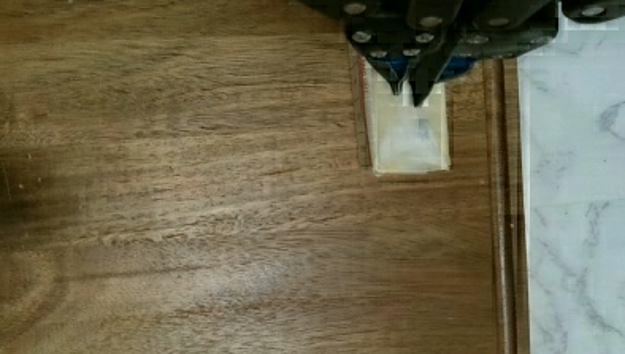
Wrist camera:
Give the 3D distance separating pixel (0, 207) and pixel (578, 207). Answer in centimetres. Use a full sentence. In the real scene, pixel (0, 207) and pixel (578, 207) are separated by 25.6 cm, point to point.
Tell me the distance from the camera to pixel (168, 180). Answer in centimetres. Use a full sentence. The depth of pixel (168, 180) is 20.7 cm.
distance from pixel (168, 180) to pixel (509, 240)? Answer in centimetres. Use a full sentence. From pixel (168, 180) to pixel (509, 240) it is 15.1 cm.
How much distance separates the camera from pixel (97, 305)? Answer in centimetres. Use a full sentence. In camera coordinates, pixel (97, 305) has a depth of 20.7 cm.
Camera-to-pixel (254, 208) range? Answer in centimetres. Use a full sentence. The estimated depth of pixel (254, 208) from the camera is 21.0 cm.
